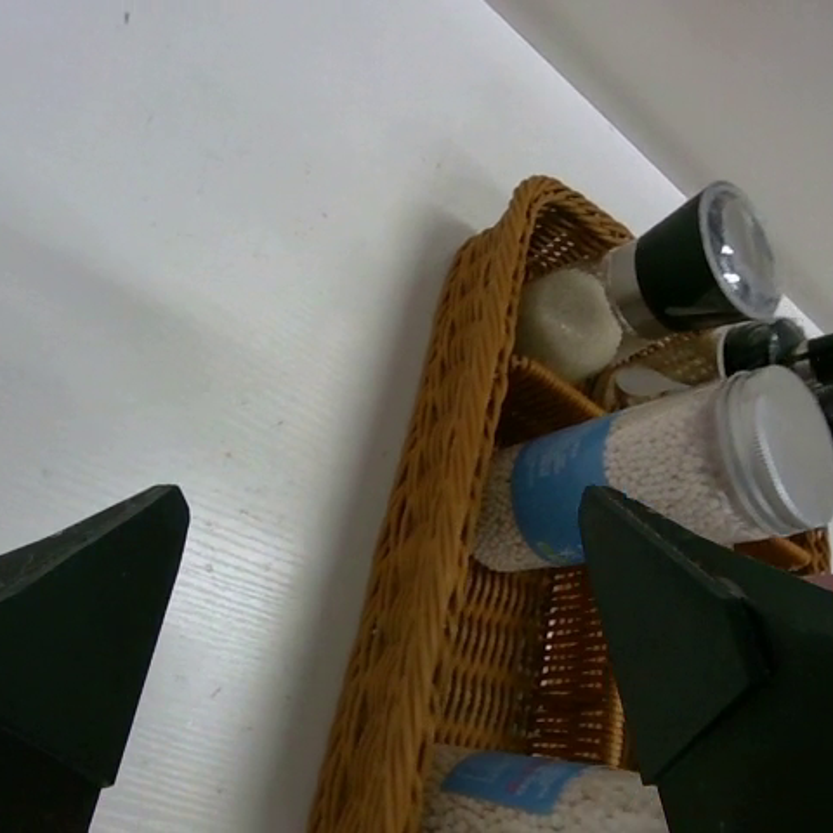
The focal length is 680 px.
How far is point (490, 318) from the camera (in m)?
0.300
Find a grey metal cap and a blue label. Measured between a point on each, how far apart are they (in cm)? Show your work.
Grey metal cap: at (774, 434), depth ≈ 21.8 cm
Blue label: at (559, 464), depth ≈ 27.5 cm
Difference in the image plane ≈ 5.8 cm
Depth difference = 27.5 - 21.8 = 5.7 cm
Total distance = √(difference in the image plane² + depth difference²) = √(5.8² + 5.7²) = 8.1 cm
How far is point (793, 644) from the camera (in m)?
0.069
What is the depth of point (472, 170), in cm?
41.7
